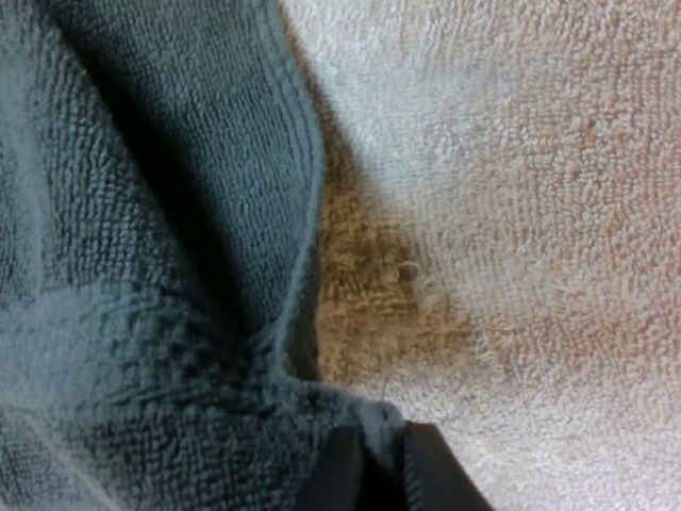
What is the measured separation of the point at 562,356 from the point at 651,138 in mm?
68

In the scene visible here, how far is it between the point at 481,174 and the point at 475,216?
1.3 centimetres

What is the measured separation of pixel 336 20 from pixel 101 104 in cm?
7.3

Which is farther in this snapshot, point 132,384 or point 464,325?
point 464,325

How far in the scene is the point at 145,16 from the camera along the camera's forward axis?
0.154 meters

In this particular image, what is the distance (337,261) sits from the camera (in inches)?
7.87

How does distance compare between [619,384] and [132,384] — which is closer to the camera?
[132,384]

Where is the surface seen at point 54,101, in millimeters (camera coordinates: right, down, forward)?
(-64, -36, 142)

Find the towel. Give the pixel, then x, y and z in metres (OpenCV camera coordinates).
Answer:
(127,233), at (-0.047, -0.007, 0.138)

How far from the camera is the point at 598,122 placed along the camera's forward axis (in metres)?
0.185

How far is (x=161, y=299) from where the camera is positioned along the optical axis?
0.132 metres

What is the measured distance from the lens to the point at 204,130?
153mm

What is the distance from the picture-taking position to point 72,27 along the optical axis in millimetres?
154

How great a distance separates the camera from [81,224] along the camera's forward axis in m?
0.138

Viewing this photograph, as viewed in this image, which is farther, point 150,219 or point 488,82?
point 488,82

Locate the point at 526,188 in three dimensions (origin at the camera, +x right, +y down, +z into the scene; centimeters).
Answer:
(5.2, -2.2, 19.1)

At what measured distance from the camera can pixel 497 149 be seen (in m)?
0.189

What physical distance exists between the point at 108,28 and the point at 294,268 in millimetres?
72
